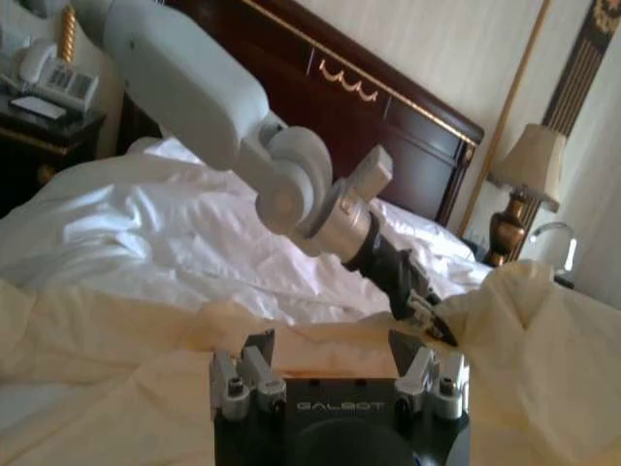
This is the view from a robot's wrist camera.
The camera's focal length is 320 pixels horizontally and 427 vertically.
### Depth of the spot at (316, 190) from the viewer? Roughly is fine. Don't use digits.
Thirty-eight centimetres

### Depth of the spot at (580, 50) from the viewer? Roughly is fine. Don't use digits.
Two hundred eighteen centimetres

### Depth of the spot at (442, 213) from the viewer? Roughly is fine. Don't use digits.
Two hundred ten centimetres

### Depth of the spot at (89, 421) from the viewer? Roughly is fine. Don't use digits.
Twenty-six centimetres

